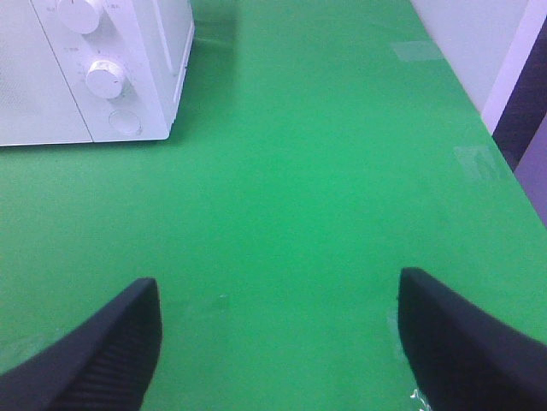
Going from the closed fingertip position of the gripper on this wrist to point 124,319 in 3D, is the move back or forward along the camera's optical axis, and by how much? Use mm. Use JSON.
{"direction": "back", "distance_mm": 28}

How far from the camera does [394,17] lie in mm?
755

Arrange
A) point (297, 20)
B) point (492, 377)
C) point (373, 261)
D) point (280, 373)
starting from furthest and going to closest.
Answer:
point (297, 20) → point (373, 261) → point (280, 373) → point (492, 377)

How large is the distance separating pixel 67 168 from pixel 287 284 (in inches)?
12.02

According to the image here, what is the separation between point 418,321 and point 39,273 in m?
0.414

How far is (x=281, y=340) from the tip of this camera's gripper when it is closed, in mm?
271

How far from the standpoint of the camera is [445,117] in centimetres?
57.1

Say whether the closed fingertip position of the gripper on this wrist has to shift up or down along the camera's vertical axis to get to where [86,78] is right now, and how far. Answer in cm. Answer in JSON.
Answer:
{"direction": "up", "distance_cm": 14.5}

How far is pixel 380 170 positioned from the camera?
0.508 metres

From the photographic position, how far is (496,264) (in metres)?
0.419

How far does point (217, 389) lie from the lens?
0.348 metres

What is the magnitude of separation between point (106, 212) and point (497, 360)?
0.454 m

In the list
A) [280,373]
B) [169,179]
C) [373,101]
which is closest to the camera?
[280,373]

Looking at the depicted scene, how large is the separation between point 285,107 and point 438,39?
0.975 ft

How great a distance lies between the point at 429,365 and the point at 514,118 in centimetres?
137.7

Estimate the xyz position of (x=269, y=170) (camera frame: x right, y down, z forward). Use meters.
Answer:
(-0.006, -0.023, 0.509)

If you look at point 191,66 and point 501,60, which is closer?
point 501,60

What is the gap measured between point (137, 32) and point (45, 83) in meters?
0.123

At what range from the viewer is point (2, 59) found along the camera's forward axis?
0.439m

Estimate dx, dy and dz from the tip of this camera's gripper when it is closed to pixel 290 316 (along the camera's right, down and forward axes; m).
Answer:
(0.014, 0.082, 0.266)

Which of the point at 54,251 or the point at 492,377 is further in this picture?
the point at 54,251

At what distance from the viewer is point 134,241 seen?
444 millimetres

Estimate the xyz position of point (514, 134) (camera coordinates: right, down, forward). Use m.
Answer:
(0.728, -0.168, 1.308)

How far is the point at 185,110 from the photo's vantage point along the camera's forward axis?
58.9cm

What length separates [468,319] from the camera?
9.0 centimetres

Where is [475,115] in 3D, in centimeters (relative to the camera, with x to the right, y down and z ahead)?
(26.8, -10.0, 57.4)

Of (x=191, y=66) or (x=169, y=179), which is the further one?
(x=191, y=66)
